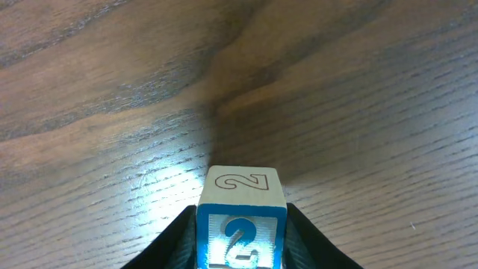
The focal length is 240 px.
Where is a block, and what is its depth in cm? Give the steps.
Pixel: (241, 215)
Edge pixels: (196, 217), (286, 217)
Apparent span = 286 - 196 = 90 px
Actual span ≈ 3.0 cm
Distance = focal length · actual span / apparent span = 240 · 3.0 / 90 = 8.0 cm
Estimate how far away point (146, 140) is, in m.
0.107
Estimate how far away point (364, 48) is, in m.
0.094
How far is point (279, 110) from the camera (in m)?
0.101
